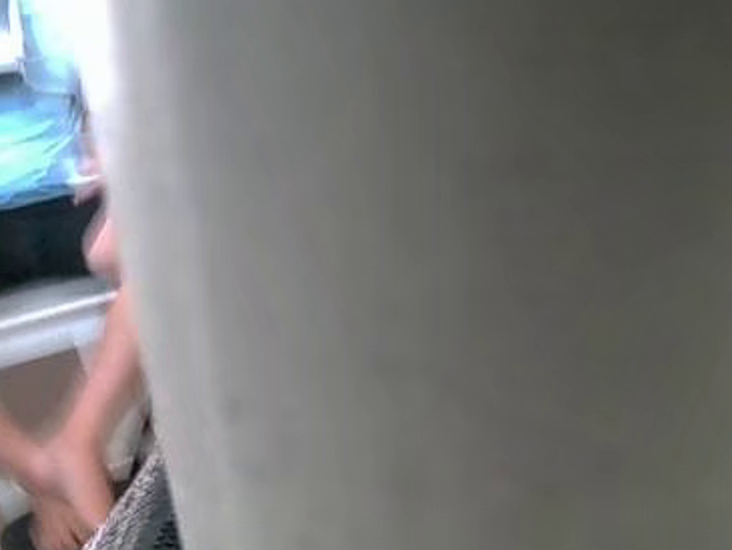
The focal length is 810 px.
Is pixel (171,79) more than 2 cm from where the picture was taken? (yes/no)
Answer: Yes
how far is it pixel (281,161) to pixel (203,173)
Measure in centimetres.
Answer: roughly 0.6 cm
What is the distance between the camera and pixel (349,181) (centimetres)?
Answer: Around 5.0 cm.
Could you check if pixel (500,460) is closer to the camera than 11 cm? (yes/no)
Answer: Yes
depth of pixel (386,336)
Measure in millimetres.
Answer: It's about 53 mm away.
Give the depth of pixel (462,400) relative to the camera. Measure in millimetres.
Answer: Close to 53 mm.
